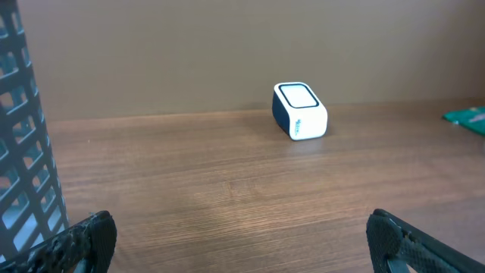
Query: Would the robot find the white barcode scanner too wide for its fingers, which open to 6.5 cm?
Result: yep
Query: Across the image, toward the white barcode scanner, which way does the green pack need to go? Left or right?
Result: left
